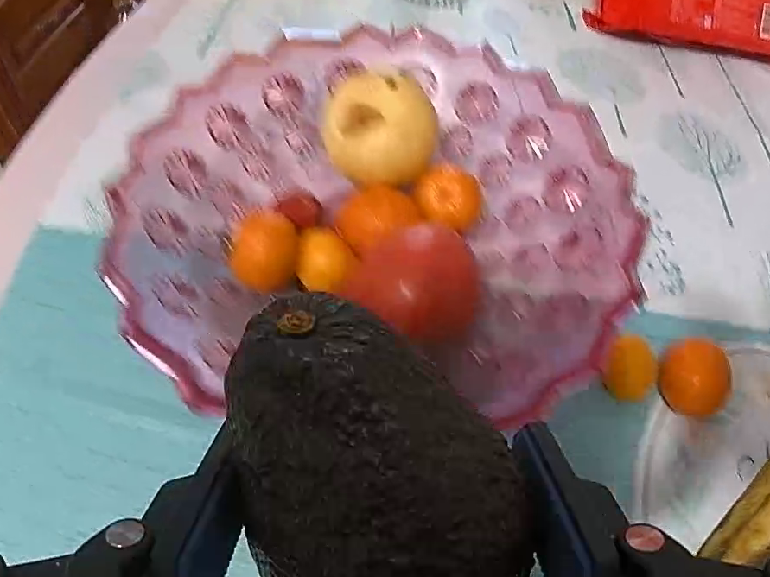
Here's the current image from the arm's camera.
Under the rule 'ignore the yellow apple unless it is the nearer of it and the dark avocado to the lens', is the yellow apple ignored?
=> Yes
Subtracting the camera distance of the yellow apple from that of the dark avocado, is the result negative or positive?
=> Negative
